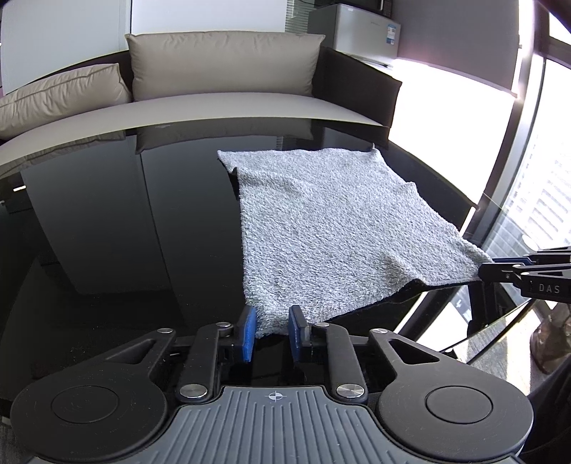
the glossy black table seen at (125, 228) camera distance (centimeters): 24.3
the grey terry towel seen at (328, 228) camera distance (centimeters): 25.6
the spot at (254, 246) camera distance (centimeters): 23.0
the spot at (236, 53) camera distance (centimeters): 100.3
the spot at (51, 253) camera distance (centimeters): 20.8
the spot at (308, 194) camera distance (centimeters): 30.4
